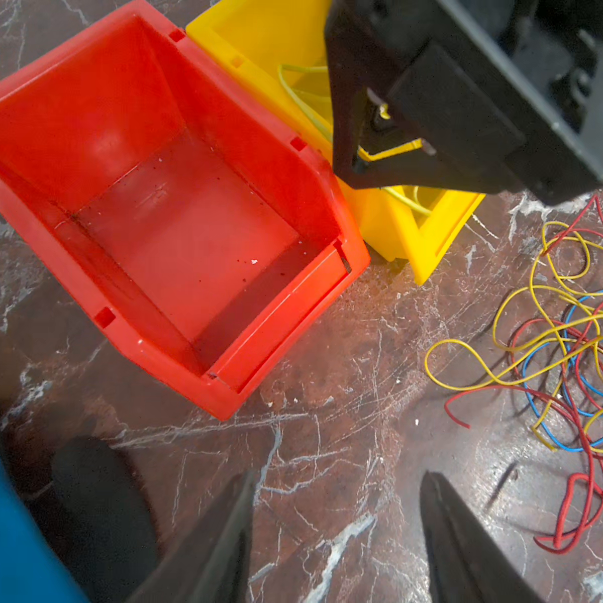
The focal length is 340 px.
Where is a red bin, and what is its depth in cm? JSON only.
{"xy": [175, 204], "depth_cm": 23.5}
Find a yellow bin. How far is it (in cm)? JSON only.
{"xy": [255, 36], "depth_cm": 20.8}
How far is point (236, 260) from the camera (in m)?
0.229
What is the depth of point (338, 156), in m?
0.143
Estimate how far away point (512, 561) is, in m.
0.196
